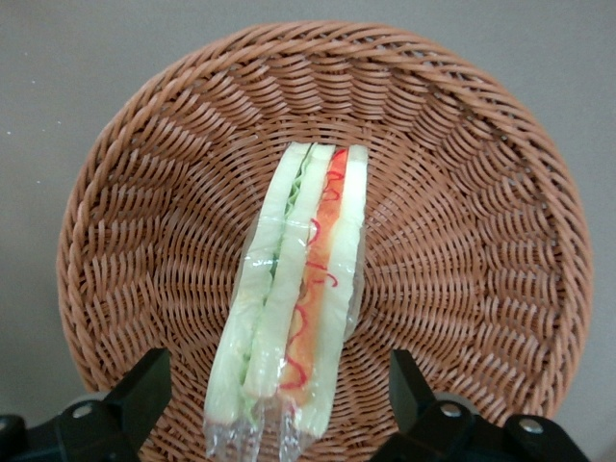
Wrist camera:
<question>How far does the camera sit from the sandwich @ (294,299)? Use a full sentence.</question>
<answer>The scene depth at the sandwich @ (294,299) is 15.1 centimetres.</answer>
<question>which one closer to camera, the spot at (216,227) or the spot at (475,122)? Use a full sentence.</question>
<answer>Between the spot at (216,227) and the spot at (475,122), the one more in the foreground is the spot at (475,122).</answer>
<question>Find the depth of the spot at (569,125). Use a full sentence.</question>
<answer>Measured from the camera, the spot at (569,125) is 23.7 centimetres away.</answer>
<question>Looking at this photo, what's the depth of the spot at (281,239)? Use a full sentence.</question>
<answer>From the viewpoint of this photo, the spot at (281,239) is 16.5 centimetres away.</answer>
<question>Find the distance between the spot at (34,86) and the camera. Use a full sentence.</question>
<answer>The range from the camera to the spot at (34,86) is 24.7 centimetres.</answer>
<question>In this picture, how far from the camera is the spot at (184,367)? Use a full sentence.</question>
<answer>The camera is separated from the spot at (184,367) by 25.9 centimetres.</answer>
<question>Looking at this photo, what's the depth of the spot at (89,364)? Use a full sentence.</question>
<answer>The spot at (89,364) sits 21.7 centimetres from the camera.</answer>
